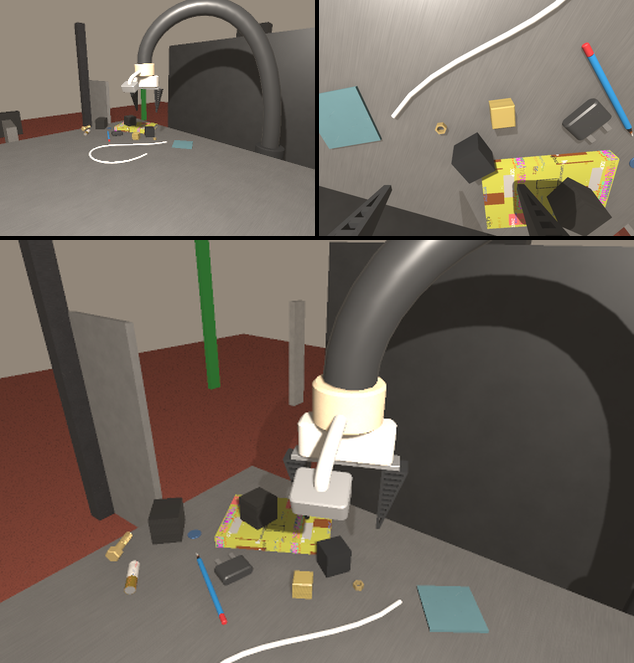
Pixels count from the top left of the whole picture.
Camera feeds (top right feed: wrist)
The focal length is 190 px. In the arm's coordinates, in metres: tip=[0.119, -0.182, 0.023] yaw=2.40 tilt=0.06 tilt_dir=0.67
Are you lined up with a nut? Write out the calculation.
Nut: at (439, 130)
Going straight down, the gripper lands at: (462, 112)
Offset right in the picture ≈ -0.029 m
Offset up in the picture ≈ -0.024 m
Picture right, in the arm's axes = (cos(yaw), sin(yaw)) = (cos(2.40), sin(2.40)) = (-0.737, 0.675)
Picture up, in the arm's axes = (-sin(yaw), cos(yaw)) = (-0.675, -0.737)
Move = offset right · picture right + offset up · picture up = -0.029 · (-0.737, 0.675) + (-0.024) · (-0.675, -0.737) = (0.038, -0.002) m
Goal = tip + move = (0.119, -0.182) + (0.038, -0.002) = (0.157, -0.184) m
Distance to move = √(0.038² + (-0.002)²) = 0.038 m
Lined up (within 0.02 m)? 0.038 ≥ 0.02, so no
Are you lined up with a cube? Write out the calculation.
Cube: at (502, 113)
Going straight down, the gripper lands at: (462, 112)
Offset right in the picture ≈ 0.044 m
Offset up in the picture ≈ 0.010 m
Picture right, in the arm's axes = (cos(yaw), sin(yaw)) = (cos(2.40), sin(2.40)) = (-0.737, 0.675)
Picture up, in the arm's axes = (-sin(yaw), cos(yaw)) = (-0.675, -0.737)
Move = offset right · picture right + offset up · picture up = 0.044 · (-0.737, 0.675) + 0.010 · (-0.675, -0.737) = (-0.039, 0.022) m
Goal = tip + move = (0.119, -0.182) + (-0.039, 0.022) = (0.080, -0.160) m
Distance to move = √((-0.039)² + 0.022²) = 0.045 m
Lined up (within 0.02 m)? 0.045 ≥ 0.02, so no
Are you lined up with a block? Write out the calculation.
Block: at (473, 158)
Going straight down, the gripper lands at: (462, 112)
Offset right in the picture ≈ 0.013 m
Offset up in the picture ≈ -0.041 m
Picture right, in the arm's axes = (cos(yaw), sin(yaw)) = (cos(2.40), sin(2.40)) = (-0.737, 0.675)
Picture up, in the arm's axes = (-sin(yaw), cos(yaw)) = (-0.675, -0.737)
Move = offset right · picture right + offset up · picture up = 0.013 · (-0.737, 0.675) + (-0.041) · (-0.675, -0.737) = (0.018, 0.039) m
Goal = tip + move = (0.119, -0.182) + (0.018, 0.039) = (0.137, -0.143) m
Distance to move = √(0.018² + 0.039²) = 0.043 m
Lined up (within 0.02 m)? 0.043 ≥ 0.02, so no
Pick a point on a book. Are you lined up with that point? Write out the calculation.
Book: at (543, 182)
Going straight down, the gripper lands at: (462, 112)
Offset right in the picture ≈ 0.108 m
Offset up in the picture ≈ -0.095 m
Picture right, in the arm's axes = (cos(yaw), sin(yaw)) = (cos(2.40), sin(2.40)) = (-0.737, 0.675)
Picture up, in the arm's axes = (-sin(yaw), cos(yaw)) = (-0.675, -0.737)
Move = offset right · picture right + offset up · picture up = 0.108 · (-0.737, 0.675) + (-0.095) · (-0.675, -0.737) = (-0.015, 0.143) m
Goal = tip + move = (0.119, -0.182) + (-0.015, 0.143) = (0.104, -0.039) m
Distance to move = √((-0.015)² + 0.143²) = 0.144 m
Lined up (within 0.02 m)? 0.144 ≥ 0.02, so no
